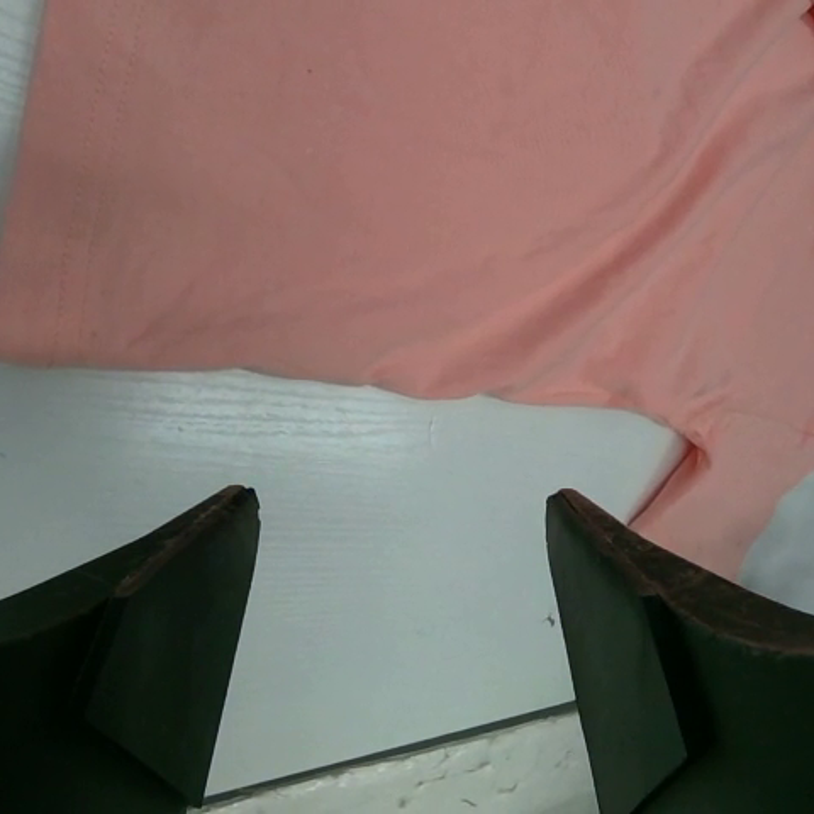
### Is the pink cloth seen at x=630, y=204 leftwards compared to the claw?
No.

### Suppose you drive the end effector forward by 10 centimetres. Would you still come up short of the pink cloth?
Yes.

